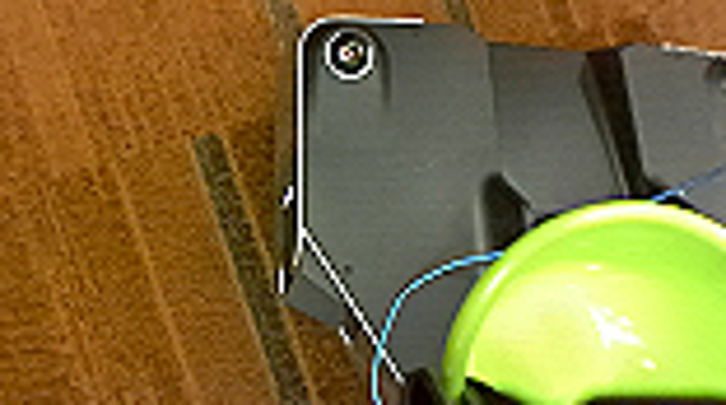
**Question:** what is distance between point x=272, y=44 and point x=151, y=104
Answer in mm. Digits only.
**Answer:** 225

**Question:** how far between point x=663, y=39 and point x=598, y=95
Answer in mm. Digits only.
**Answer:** 539

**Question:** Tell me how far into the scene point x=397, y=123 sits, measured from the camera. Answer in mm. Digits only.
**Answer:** 461

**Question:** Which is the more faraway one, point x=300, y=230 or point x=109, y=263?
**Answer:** point x=109, y=263

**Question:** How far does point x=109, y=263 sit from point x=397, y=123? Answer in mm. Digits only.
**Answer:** 513

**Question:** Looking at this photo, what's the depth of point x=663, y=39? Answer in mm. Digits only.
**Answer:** 927

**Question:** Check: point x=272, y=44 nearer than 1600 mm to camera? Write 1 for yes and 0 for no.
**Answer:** 1

